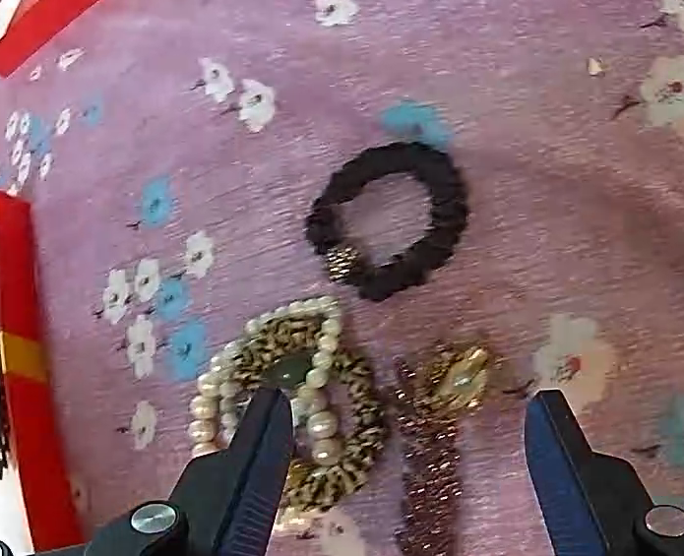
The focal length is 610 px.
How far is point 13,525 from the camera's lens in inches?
11.79

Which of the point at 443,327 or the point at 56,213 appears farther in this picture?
the point at 56,213

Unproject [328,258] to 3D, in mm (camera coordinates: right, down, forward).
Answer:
(-5, -7, 203)

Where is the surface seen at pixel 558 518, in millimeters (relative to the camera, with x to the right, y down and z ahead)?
(35, 40, 89)

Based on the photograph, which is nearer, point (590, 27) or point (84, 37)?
point (590, 27)

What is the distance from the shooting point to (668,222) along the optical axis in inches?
5.61

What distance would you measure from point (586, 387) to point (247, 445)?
9.3 cm

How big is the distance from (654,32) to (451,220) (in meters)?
0.087

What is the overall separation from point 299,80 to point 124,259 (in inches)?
4.85

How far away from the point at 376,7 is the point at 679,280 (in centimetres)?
15.6

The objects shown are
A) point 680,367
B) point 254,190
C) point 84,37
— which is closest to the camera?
point 680,367

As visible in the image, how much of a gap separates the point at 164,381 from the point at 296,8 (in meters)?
0.172

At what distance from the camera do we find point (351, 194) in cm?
20.6

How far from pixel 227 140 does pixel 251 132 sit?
0.014 m

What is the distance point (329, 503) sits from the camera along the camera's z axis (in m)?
0.180

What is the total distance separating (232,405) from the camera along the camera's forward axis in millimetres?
214

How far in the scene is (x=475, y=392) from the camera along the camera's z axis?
167mm

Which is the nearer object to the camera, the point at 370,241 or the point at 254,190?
the point at 370,241

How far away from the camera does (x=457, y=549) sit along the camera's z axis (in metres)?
0.159

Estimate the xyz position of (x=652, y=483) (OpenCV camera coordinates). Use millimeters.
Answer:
(77, 53, 132)

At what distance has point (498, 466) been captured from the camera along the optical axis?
6.22 inches

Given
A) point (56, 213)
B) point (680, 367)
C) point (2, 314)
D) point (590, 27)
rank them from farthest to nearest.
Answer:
point (56, 213), point (2, 314), point (590, 27), point (680, 367)

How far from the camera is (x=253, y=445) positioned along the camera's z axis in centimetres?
10.1
